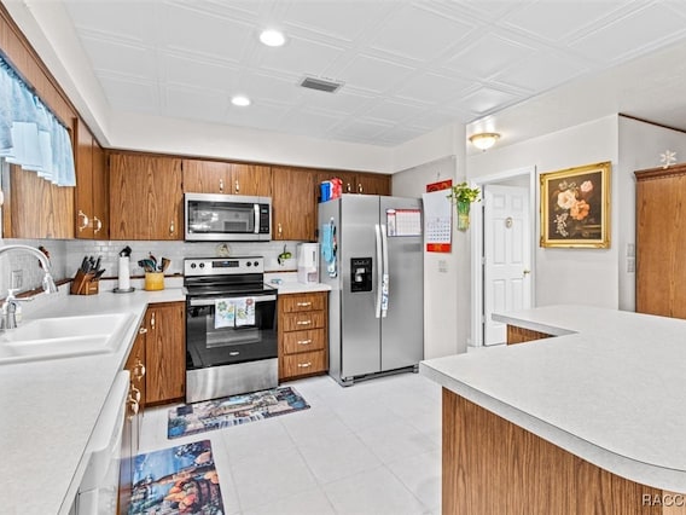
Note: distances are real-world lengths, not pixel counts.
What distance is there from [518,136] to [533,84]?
111cm

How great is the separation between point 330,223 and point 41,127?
7.86ft

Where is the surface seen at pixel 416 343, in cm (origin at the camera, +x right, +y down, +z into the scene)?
(76, 90, 387)

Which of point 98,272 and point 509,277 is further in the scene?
point 509,277

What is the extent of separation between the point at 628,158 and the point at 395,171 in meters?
2.18

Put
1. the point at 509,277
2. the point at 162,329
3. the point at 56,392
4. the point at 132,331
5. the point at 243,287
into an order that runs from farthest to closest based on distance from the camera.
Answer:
the point at 509,277, the point at 243,287, the point at 162,329, the point at 132,331, the point at 56,392

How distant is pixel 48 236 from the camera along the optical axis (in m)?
1.96

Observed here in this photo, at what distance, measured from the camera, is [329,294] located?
12.2 ft

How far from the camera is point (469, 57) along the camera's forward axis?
2.28m

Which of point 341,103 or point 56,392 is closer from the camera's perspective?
point 56,392

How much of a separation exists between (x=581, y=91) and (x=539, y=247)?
5.10ft

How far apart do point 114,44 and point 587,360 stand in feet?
9.11

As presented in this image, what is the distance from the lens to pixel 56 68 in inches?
68.8

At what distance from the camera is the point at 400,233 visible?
377 centimetres

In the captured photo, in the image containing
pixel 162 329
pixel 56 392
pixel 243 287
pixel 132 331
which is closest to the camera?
pixel 56 392

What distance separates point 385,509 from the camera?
1.85m

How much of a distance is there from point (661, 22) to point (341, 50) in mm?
1664

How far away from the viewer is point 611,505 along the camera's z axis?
84cm

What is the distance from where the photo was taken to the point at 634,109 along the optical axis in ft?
9.71

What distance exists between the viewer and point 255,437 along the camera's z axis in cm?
257

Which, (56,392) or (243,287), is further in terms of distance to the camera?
(243,287)

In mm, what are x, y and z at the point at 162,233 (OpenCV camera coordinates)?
(-1635, -213, 3376)

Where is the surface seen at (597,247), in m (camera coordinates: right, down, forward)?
(2.20, -0.09, 3.20)
